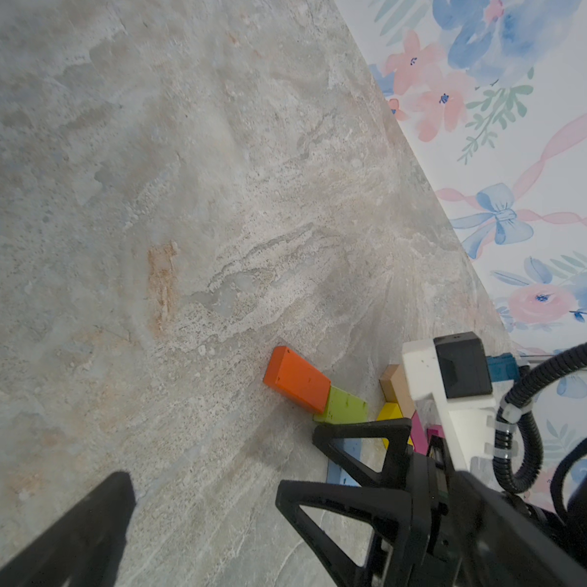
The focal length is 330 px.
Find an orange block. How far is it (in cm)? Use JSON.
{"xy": [294, 378], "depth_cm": 25.3}
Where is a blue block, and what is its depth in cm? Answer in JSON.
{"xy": [347, 445], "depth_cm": 29.1}
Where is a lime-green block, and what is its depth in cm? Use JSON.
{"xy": [347, 408], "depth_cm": 29.3}
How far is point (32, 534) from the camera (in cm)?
15.0
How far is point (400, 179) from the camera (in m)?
0.458
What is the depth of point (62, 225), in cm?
17.1
